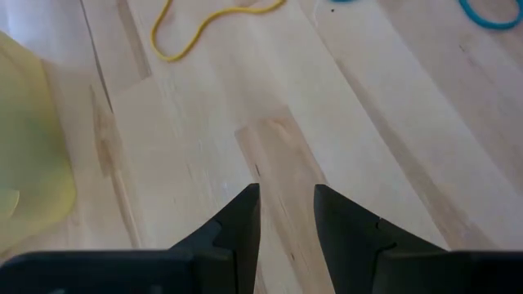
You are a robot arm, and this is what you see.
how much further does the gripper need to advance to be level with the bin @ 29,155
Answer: approx. 7.5 centimetres
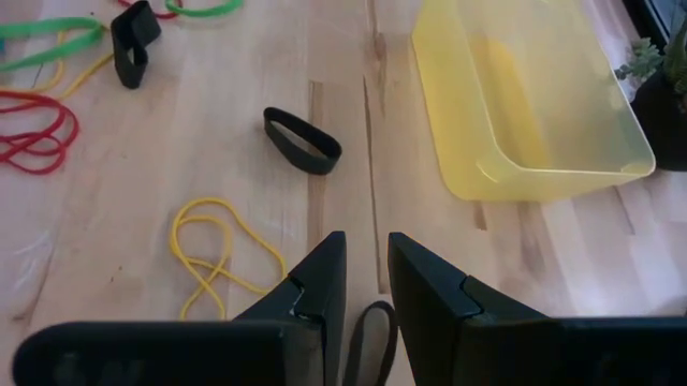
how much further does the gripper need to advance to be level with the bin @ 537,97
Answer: approx. 21.8 centimetres
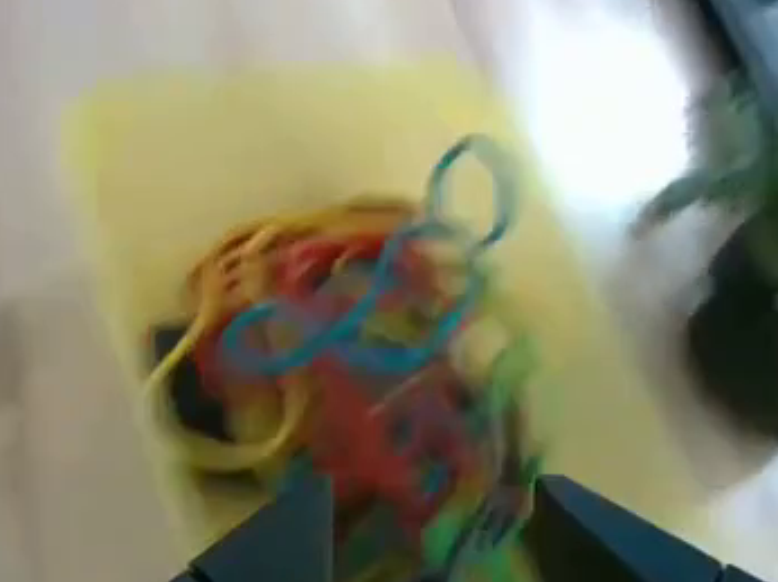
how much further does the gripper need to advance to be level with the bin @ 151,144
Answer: approx. 16.8 centimetres
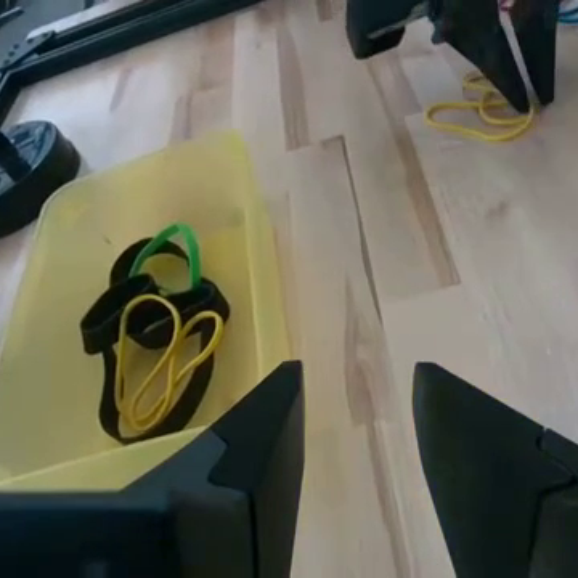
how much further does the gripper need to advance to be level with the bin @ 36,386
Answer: approx. 11.7 centimetres
